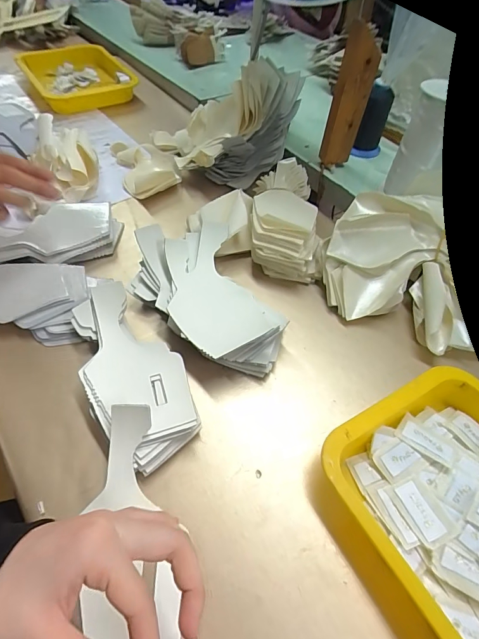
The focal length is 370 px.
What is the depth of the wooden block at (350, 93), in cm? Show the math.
Edges: (369, 23), (333, 165)
Actual size ≈ 21.6 cm
Size in the image = √((369 − 333)² + (165 − 23)²) = 146 px
Distance = focal length × actual size / size in the image = 370 × 21.6 / 146 = 54.7 cm
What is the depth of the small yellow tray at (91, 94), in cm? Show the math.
Edges: (31, 88), (134, 73)
Actual size ≈ 22.5 cm
Size in the image = √((134 − 31)² + (88 − 73)²) = 104 px
Distance = focal length × actual size / size in the image = 370 × 22.5 / 104 = 80.0 cm
